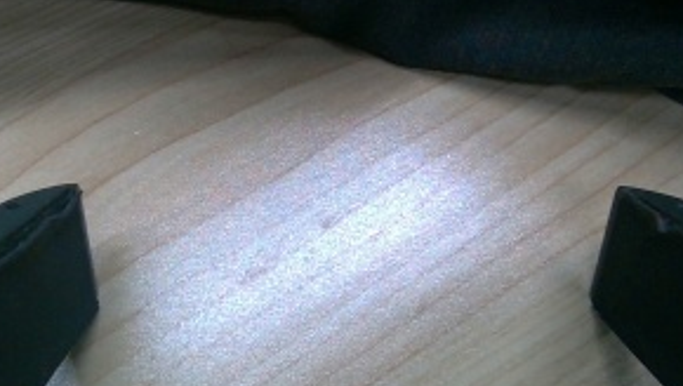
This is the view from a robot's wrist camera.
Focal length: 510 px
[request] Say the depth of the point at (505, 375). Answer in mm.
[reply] ~95 mm
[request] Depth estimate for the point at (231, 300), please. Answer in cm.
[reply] ~9.7 cm
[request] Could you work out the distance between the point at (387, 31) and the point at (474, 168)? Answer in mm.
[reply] ~37 mm
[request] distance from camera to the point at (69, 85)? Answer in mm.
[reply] ~113 mm
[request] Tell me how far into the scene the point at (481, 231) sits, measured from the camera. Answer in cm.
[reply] ~10.7 cm
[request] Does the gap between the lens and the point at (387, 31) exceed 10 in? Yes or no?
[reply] no
